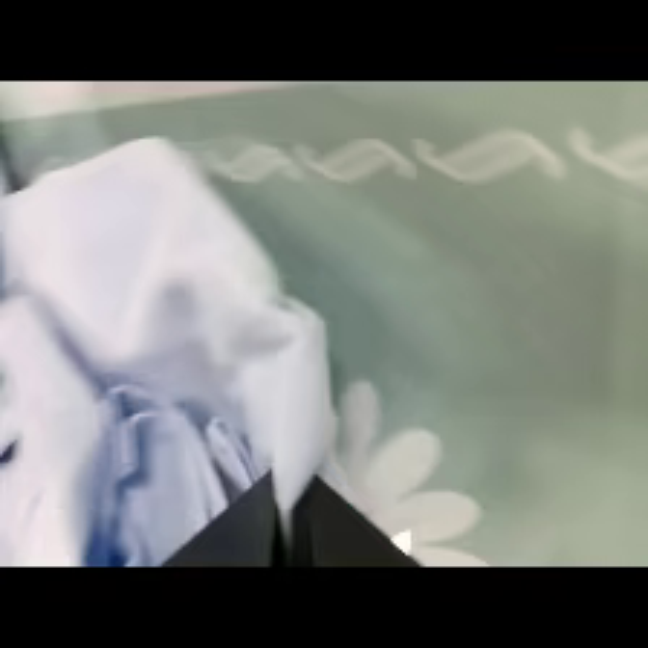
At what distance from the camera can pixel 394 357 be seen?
0.179 metres

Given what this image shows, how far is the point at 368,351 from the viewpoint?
0.184 m

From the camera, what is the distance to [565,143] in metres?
0.132

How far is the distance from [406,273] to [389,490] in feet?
0.214

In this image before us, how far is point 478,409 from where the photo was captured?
16.7 centimetres

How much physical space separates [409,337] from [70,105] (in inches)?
6.07

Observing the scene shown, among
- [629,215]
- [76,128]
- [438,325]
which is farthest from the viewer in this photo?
[76,128]

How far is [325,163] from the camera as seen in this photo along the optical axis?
0.172 meters

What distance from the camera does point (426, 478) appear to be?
18.4cm

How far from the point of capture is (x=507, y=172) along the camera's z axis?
141 mm

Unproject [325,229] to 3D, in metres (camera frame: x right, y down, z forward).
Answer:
(0.012, -0.036, 0.180)

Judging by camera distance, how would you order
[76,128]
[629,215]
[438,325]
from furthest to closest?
[76,128] > [438,325] > [629,215]

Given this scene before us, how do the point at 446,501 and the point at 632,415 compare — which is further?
the point at 446,501

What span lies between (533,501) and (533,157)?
0.082m

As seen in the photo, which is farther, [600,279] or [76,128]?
[76,128]

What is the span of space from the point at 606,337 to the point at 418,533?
0.080 metres

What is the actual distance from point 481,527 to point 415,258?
7.4cm

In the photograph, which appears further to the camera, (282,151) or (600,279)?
(282,151)

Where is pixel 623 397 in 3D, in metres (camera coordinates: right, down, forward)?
(0.073, 0.008, 0.142)

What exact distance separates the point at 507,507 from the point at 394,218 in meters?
0.079

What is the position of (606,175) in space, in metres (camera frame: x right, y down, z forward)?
(0.063, -0.036, 0.129)

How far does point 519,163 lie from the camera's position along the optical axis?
13.9 cm

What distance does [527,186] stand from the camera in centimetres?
14.0
